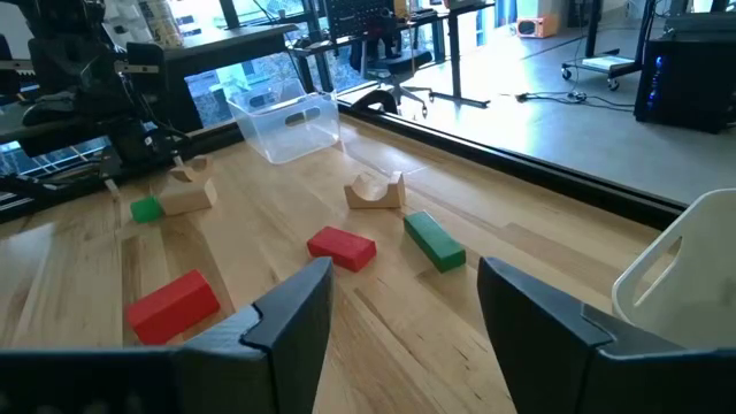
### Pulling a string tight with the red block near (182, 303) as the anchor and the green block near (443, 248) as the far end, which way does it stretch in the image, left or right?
Right

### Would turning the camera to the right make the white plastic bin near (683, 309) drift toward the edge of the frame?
No

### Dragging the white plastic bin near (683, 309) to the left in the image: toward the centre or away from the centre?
Toward the centre

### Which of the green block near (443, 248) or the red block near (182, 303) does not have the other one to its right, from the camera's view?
The green block

